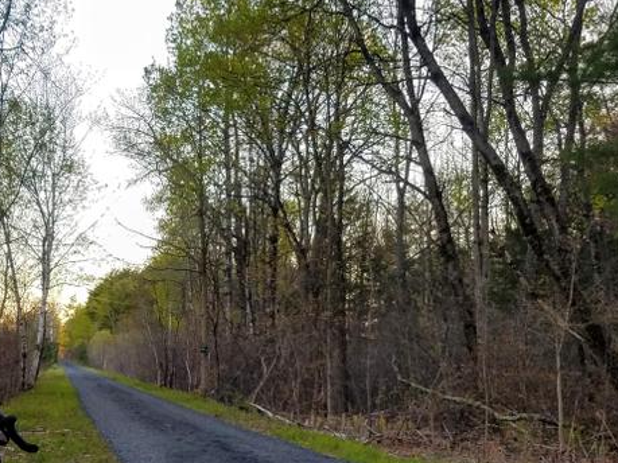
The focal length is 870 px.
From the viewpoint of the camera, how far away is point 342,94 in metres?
24.7

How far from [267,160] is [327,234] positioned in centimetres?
446

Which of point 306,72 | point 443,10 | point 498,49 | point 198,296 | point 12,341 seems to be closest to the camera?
point 498,49

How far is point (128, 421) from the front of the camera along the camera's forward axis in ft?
65.5

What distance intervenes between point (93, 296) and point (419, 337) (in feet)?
130

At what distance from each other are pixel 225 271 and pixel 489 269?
10757 millimetres

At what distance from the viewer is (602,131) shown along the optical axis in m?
15.3

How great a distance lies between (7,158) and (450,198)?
15.1 meters

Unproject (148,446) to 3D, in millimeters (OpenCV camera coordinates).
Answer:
(-2776, 3739, 14762)

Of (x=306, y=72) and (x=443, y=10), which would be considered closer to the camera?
(x=443, y=10)

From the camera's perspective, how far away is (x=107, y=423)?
772 inches

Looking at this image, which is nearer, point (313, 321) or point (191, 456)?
point (191, 456)

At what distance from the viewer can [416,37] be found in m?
15.5

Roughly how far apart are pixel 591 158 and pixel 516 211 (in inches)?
77.6

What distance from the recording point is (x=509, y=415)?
615 inches

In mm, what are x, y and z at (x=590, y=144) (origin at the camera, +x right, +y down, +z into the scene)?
(3768, -1156, 12706)

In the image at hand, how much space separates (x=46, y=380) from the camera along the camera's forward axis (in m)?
45.0

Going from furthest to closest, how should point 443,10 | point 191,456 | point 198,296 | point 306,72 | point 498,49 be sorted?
point 198,296, point 306,72, point 443,10, point 498,49, point 191,456

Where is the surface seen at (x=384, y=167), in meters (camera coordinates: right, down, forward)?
(1.90, -1.64, 23.48)

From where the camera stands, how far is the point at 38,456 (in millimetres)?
13555

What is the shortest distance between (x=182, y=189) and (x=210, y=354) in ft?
20.8

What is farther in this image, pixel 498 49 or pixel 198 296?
pixel 198 296

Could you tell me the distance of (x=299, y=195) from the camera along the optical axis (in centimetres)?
2804
